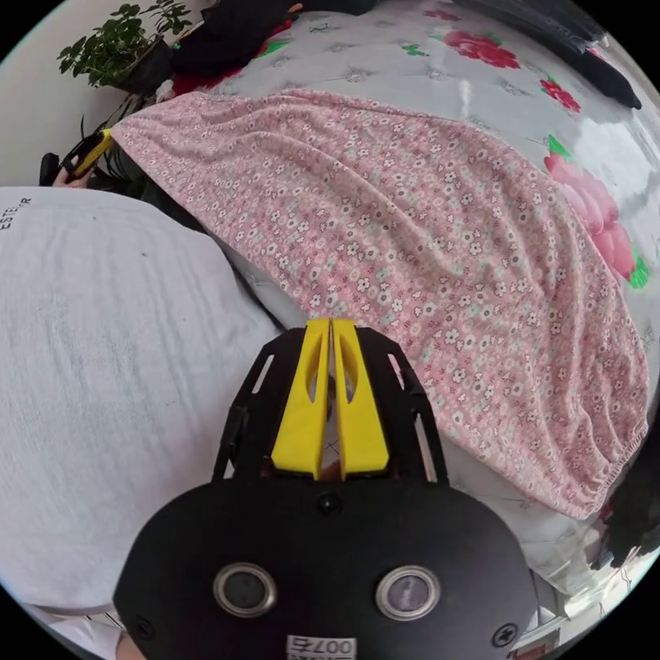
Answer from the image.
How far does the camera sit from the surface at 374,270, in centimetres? The camera is separated from the surface at 374,270 by 21.2 cm.
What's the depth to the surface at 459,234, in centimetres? Relative to the camera, the surface at 459,234 sits at a depth of 18.9 cm.
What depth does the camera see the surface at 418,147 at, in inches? The z-distance from the camera to the surface at 418,147 is 7.1 in.
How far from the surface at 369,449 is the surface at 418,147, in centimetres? Measured point to point, the surface at 418,147 and the surface at 369,449 are 26.2 cm apart.
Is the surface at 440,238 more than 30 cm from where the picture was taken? No
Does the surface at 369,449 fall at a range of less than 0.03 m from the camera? No
